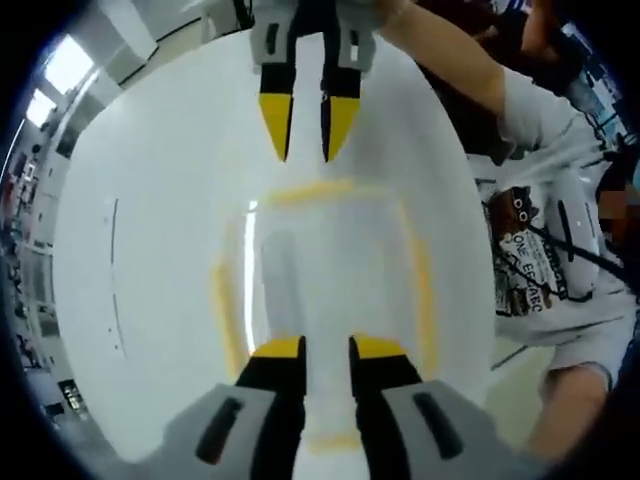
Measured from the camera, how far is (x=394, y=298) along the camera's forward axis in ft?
0.655

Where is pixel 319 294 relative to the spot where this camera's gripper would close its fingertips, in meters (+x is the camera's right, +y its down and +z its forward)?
(-0.002, 0.004, 0.078)

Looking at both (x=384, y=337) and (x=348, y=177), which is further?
(x=348, y=177)

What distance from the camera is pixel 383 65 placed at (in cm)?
25.6

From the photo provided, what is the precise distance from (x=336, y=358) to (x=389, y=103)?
0.323m

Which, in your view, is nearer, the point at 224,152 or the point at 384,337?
the point at 384,337

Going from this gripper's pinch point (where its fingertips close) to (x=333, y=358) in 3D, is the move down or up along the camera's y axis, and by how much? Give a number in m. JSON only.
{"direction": "down", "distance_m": 0.071}

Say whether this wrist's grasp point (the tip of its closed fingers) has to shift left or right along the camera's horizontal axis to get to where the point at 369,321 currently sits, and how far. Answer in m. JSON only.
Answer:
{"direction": "right", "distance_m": 0.047}

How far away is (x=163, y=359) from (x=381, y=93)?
48.4cm

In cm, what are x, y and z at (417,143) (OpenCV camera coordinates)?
(11.7, -12.0, 22.7)

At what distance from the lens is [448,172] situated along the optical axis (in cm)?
22.1

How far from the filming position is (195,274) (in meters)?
0.208

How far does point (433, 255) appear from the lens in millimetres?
205

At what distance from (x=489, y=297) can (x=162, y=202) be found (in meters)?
0.445

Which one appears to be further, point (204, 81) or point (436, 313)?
point (204, 81)

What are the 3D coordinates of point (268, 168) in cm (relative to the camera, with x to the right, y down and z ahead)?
(-6.4, -8.0, 22.5)

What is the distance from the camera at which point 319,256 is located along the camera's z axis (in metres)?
0.208

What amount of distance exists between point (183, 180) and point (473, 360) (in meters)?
0.442

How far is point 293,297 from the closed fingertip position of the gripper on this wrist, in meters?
0.083

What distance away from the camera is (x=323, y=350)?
7.59 inches

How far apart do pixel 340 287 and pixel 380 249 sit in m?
0.055

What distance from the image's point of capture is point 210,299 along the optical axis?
203mm

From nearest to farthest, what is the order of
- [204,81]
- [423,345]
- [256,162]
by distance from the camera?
1. [423,345]
2. [256,162]
3. [204,81]

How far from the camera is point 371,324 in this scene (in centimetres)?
19.6

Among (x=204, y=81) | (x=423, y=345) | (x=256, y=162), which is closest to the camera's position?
(x=423, y=345)

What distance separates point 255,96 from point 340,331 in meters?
0.327

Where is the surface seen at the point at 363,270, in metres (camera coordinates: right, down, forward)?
(0.038, 0.031, 0.205)
